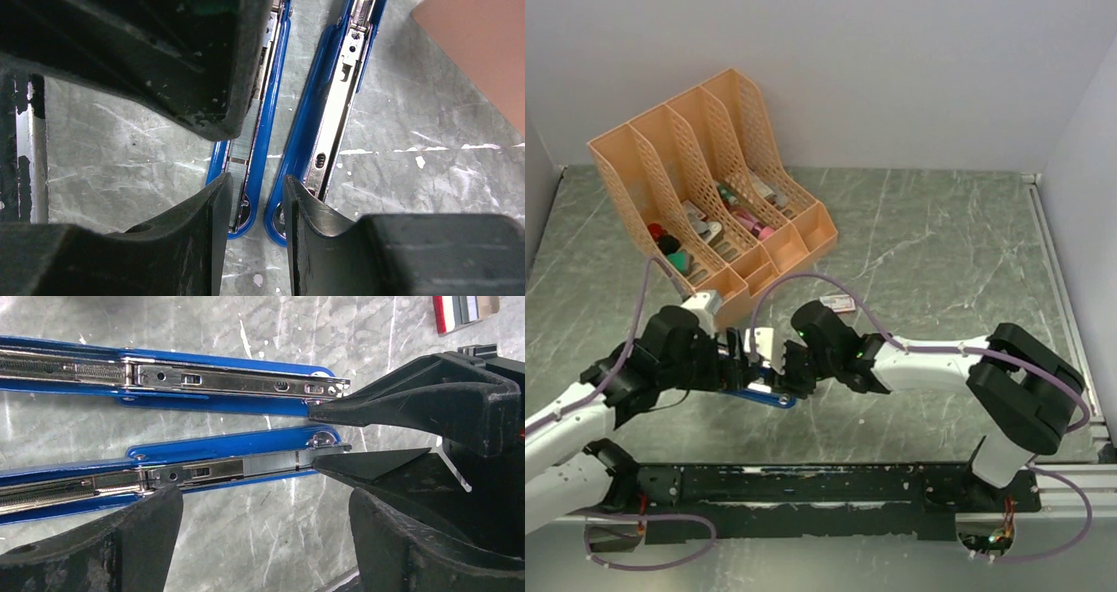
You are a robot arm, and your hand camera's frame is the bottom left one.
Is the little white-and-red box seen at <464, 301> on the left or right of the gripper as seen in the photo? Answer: right
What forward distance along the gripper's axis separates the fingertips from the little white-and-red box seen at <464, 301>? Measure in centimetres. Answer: 21.4
